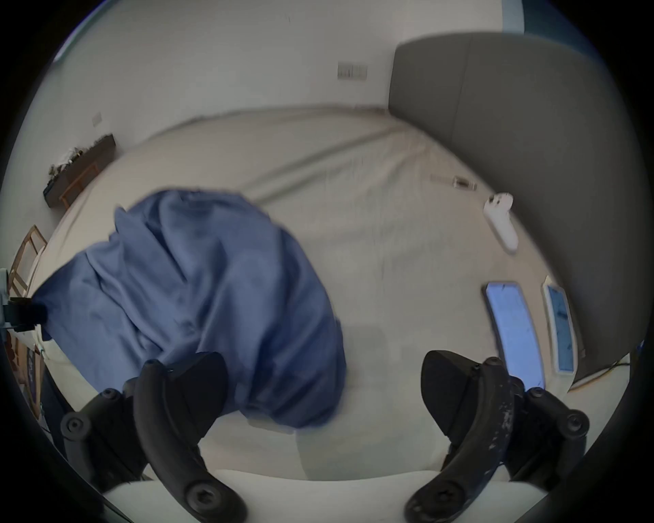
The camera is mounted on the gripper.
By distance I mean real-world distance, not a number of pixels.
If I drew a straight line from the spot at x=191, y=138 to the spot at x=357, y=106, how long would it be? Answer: around 30.4 inches
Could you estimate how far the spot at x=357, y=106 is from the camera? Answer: around 29.9 inches
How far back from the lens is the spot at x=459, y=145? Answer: around 18.1 inches
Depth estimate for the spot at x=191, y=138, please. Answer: around 18.8 inches
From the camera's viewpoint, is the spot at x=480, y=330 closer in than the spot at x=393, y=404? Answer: no
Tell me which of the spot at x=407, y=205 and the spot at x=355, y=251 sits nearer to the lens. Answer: the spot at x=355, y=251
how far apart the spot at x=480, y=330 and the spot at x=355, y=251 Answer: around 6.3 inches
